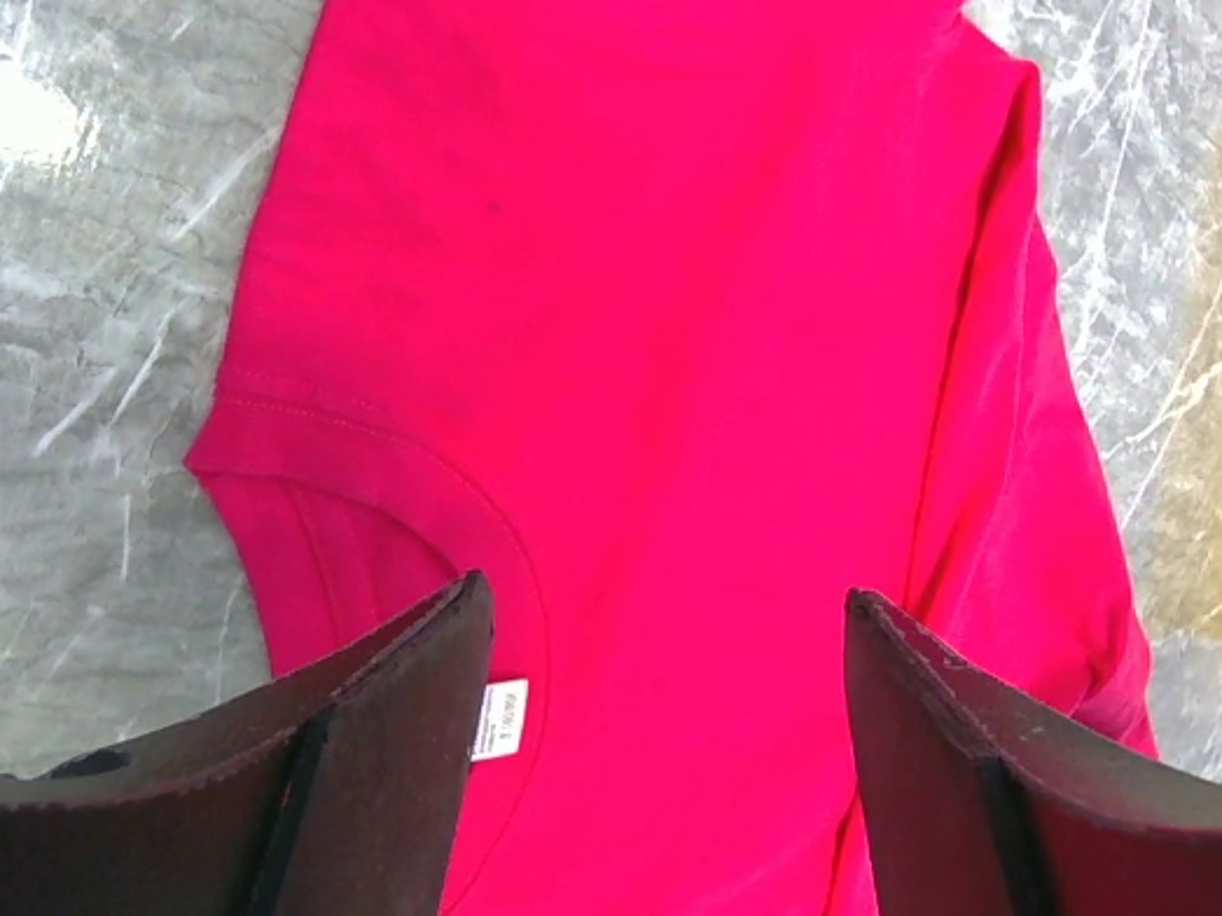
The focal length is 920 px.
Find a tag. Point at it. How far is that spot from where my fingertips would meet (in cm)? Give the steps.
Where the fingertips would meet: pixel (665, 605), depth ≈ 14.9 cm
Tag: pixel (505, 699), depth ≈ 27.5 cm
Ahead = object depth - fingertip depth = 27.5 - 14.9 = 12.6 cm
Right of the fingertips ≈ -5.3 cm
Down from the fingertips ≈ 4.3 cm
Straight-line distance = sqrt(ahead^2 + right^2 + down^2) = sqrt(12.6^2 + (-5.3)^2 + 4.3^2) = 14.3 cm
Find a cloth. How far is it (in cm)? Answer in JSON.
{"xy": [646, 302], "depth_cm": 27.4}
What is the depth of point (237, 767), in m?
0.074
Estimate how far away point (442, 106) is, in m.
0.227
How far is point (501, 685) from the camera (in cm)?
27.3
